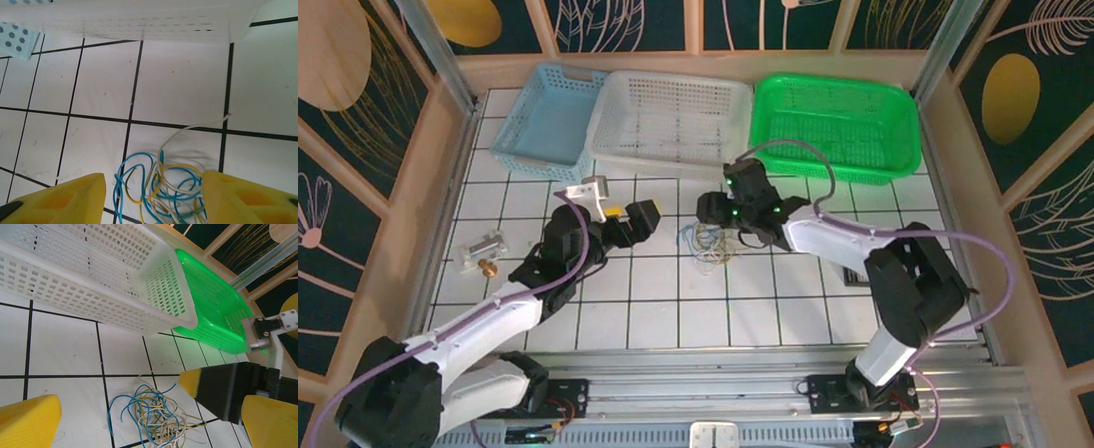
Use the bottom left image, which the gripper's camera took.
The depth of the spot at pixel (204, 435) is 13.6 inches.
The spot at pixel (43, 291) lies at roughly 9.3 inches from the camera.
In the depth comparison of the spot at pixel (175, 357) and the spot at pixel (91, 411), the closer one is the spot at pixel (91, 411).
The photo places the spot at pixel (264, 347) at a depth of 8.3 inches.
